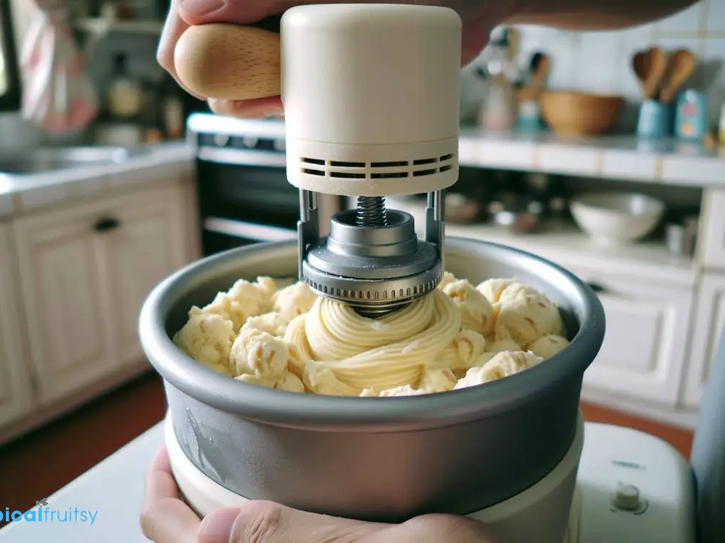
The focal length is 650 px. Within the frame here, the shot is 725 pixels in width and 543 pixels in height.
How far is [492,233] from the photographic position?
2081 mm

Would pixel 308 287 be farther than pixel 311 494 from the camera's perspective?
Yes

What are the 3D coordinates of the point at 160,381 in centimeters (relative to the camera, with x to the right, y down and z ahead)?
(-69, 37, 223)

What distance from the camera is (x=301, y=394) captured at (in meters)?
0.35

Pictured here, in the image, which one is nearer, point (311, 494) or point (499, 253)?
point (311, 494)

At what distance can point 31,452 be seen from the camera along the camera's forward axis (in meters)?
1.86

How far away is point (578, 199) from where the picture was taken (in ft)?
6.99

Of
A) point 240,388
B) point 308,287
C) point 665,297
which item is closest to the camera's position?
point 240,388

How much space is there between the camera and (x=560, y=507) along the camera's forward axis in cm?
44

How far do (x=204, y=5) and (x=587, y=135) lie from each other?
6.53 feet

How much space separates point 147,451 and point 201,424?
0.27 m

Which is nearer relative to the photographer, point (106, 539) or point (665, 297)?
point (106, 539)

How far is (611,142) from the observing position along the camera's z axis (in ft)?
6.63

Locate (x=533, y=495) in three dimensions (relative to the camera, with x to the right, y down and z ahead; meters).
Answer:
(0.11, 0.14, 0.41)

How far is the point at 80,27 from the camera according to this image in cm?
247

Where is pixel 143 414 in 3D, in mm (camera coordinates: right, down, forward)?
(-687, 451, 2064)

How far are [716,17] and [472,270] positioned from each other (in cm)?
196

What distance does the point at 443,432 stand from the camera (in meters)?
0.36

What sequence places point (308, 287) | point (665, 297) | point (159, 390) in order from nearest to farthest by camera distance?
point (308, 287), point (665, 297), point (159, 390)

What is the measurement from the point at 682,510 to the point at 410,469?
33 centimetres

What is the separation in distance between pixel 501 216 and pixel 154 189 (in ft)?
3.76

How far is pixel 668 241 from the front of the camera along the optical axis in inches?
76.1

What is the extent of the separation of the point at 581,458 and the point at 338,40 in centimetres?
48
